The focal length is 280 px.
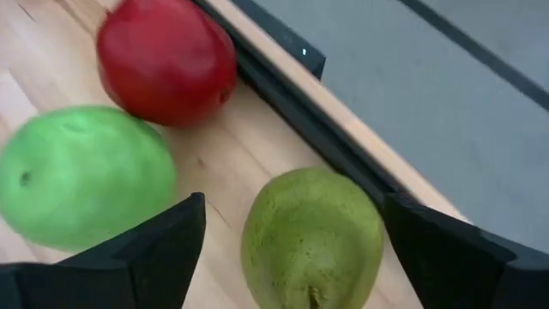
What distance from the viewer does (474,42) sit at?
3.871 feet

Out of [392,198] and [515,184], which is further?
[515,184]

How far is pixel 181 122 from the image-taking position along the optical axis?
167mm

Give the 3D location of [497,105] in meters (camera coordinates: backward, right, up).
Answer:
(-1.100, 0.900, 0.208)

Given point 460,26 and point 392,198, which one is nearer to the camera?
point 392,198

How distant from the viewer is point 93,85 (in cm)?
21.7

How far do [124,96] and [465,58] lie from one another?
1.399m

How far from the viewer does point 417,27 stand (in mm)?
1207

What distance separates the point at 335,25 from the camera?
1215 mm

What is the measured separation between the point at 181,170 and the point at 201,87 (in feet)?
0.226

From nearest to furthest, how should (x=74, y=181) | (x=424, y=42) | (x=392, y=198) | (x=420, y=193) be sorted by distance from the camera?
(x=392, y=198) < (x=74, y=181) < (x=420, y=193) < (x=424, y=42)

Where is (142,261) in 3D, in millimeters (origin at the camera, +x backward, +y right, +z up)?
(-62, -29, -24)

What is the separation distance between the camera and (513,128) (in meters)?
1.072

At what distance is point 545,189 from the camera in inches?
39.59

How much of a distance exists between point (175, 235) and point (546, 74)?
63.16 inches

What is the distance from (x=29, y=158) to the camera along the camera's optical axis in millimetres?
124

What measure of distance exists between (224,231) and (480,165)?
1.178 meters
